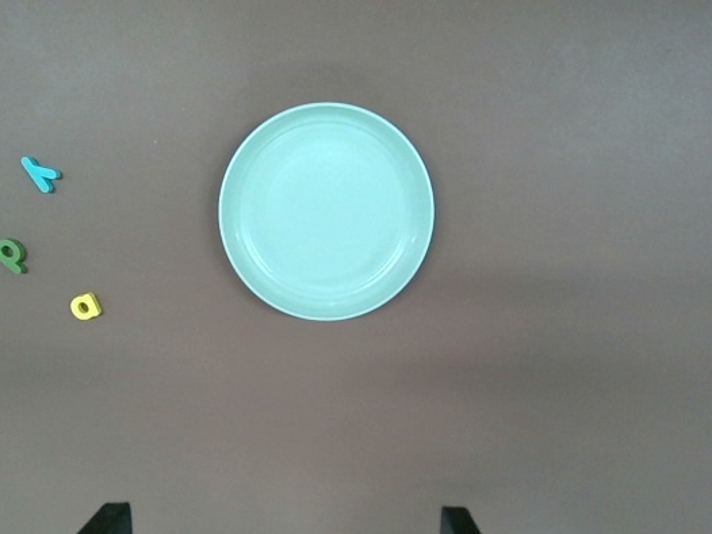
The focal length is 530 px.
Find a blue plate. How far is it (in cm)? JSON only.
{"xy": [326, 195], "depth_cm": 49.7}
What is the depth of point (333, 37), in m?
0.459
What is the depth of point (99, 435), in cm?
57.9
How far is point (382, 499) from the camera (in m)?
0.612
